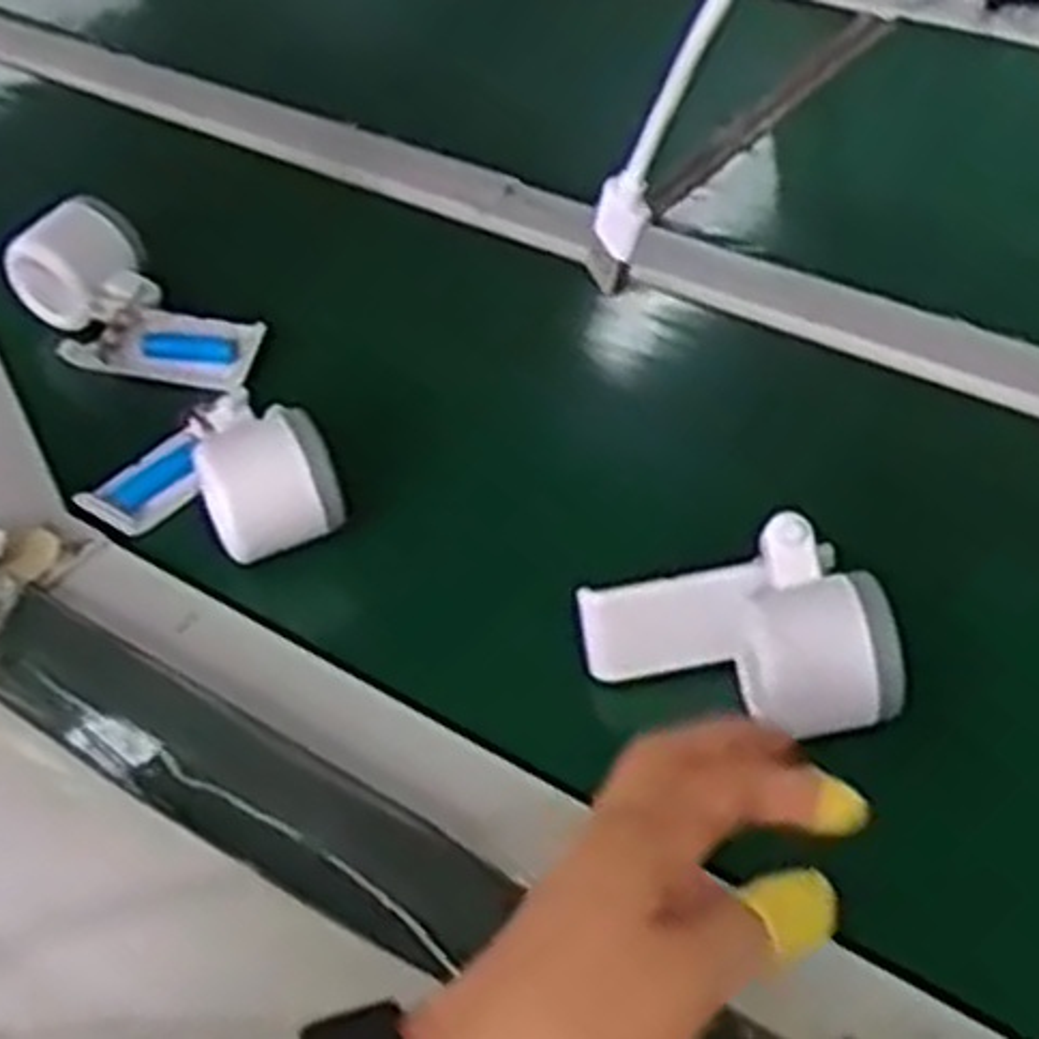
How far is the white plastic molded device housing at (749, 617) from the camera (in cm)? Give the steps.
Endpoints: (580, 624), (897, 626)
Actual span ≈ 12.4 cm
Apparent span = √((897 - 580)² + (626 - 624)²) = 317 px
Focal length ≈ 1550 px
Depth = focal length · actual span / apparent span = 1550 · 12.4 / 317 = 60.6 cm
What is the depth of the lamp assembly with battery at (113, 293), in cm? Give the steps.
Endpoints: (23, 229), (234, 392)
Actual span ≈ 13.9 cm
Apparent span = √((234 - 23)² + (392 - 229)²) = 267 px
Depth = focal length · actual span / apparent span = 1550 · 13.9 / 267 = 80.7 cm
